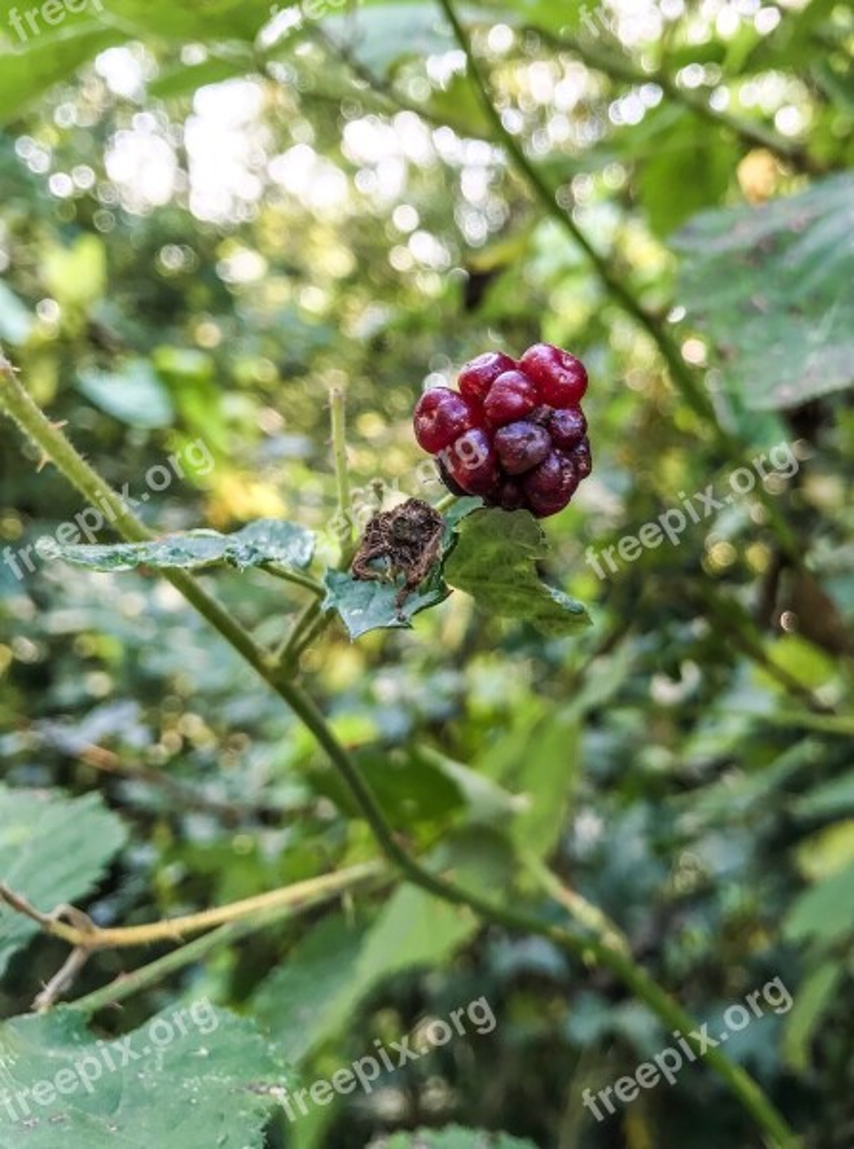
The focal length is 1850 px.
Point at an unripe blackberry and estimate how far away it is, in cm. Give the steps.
Location: (512, 429)
Edges: (418, 439), (586, 424)
Size in the image = √((586 - 418)² + (439 - 424)²) = 169 px
Physical size ≈ 1.5 cm
Distance = focal length · physical size / size in the image = 1850 · 1.5 / 169 = 16.4 cm
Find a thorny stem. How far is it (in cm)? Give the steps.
Location: (341, 468)
Edges: (336, 387), (345, 563)
Size in the image = √((345 - 336)² + (563 - 387)²) = 176 px
Physical size ≈ 1.7 cm
Distance = focal length · physical size / size in the image = 1850 · 1.7 / 176 = 17.9 cm
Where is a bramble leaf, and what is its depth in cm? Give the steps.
Location: (202, 550)
Edges: (56, 556), (313, 542)
Size in the image = √((313 - 56)² + (556 - 542)²) = 257 px
Physical size ≈ 2.3 cm
Distance = focal length · physical size / size in the image = 1850 · 2.3 / 257 = 16.6 cm
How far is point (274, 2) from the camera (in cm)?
24.7
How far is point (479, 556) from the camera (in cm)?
16.2
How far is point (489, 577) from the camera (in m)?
0.16
